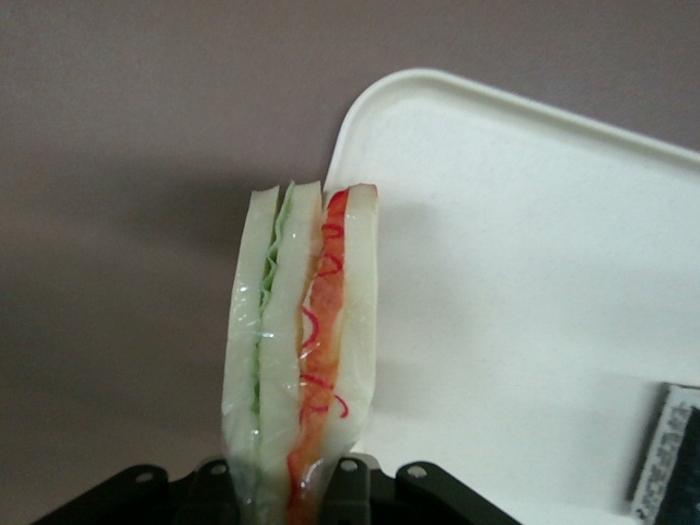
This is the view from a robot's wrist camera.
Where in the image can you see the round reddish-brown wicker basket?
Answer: I can't spot any round reddish-brown wicker basket.
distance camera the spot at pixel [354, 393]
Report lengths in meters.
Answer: Approx. 0.125 meters
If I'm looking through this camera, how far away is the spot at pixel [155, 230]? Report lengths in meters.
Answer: Approx. 0.209 meters
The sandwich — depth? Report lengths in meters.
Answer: Approx. 0.124 meters
